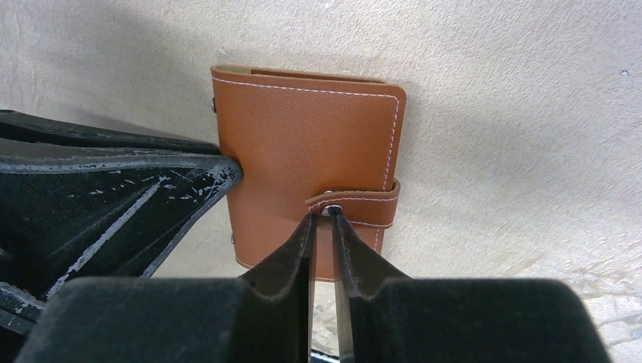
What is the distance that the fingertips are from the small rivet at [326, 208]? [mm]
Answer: 7 mm, roughly.
